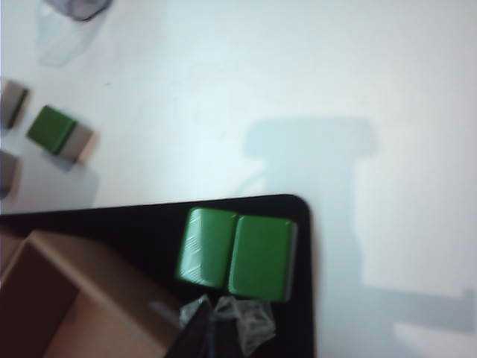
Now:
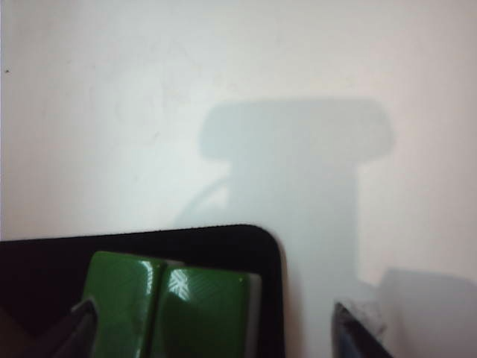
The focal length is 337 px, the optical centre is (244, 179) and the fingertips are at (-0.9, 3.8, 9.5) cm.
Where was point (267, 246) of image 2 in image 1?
[301, 207]
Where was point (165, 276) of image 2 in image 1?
[237, 222]
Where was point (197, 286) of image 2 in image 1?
[258, 228]
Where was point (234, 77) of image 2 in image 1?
[276, 97]
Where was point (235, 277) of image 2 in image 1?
[282, 222]
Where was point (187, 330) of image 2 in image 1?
[252, 253]
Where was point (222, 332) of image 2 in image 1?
[274, 253]
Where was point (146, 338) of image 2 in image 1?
[228, 258]
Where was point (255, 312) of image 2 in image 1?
[293, 246]
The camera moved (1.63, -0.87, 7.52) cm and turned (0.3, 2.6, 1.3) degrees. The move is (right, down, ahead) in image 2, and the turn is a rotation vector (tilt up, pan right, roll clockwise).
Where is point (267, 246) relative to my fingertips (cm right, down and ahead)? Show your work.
Match in image 1: (301, 207)
Lens distortion: small
Without the rotation = (301, 207) rotated by (-0.3, -2.6, -1.3) degrees = (286, 207)
Shift in y = 207 - 246 = -39 px
Pixels from centre = 207 - 179 = 28 px
Depth = (focal length * move down - pixels from centre * move ahead) / shift = (337 * (-0.87) - 28 * 7.52) / (-39) = (-293.19 - 210.56) / (-39) = -503.75 / (-39) = 12.9 cm
Right of the camera = (x - centre x) * depth / focal length = (267 - 244) * 12.9 / 337 = 0.9 cm
Down from the camera = (y - centre y) * depth / focal length = (246 - 179) * 12.9 / 337 = 2.6 cm
From the fingertips = (right, down, depth) - fingertips = (0.9, 2.6, 12.9) - (-0.9, 3.8, 9.5) = (1.8, -1.2, 3.4) cm
Would the fingertips close on that exact spot? no
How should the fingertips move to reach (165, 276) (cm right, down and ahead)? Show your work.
Match in image 1: (237, 222)
Lens distortion: small
Without the rotation = (237, 222) rotated by (-0.3, -2.6, -1.3) degrees = (223, 224)
Shift in x = 223 - 165 = 58 px
Pixels from centre = 223 - 244 = -21 px
Depth = (focal length * move right - pixels from centre * move ahead) / shift = (337 * 1.63 - (-21) * 7.52) / 58 = (549.31 - (-157.92)) / 58 = 707.23 / 58 = 12.2 cm
Right of the camera = (x - centre x) * depth / focal length = (165 - 244) * 12.2 / 337 = -2.9 cm
Down from the camera = (y - centre y) * depth / focal length = (276 - 179) * 12.2 / 337 = 3.5 cm
From the fingertips = (right, down, depth) - fingertips = (-2.9, 3.5, 12.2) - (-0.9, 3.8, 9.5) = (-2.0, -0.3, 2.7) cm
Would the fingertips close on that exact spot? no
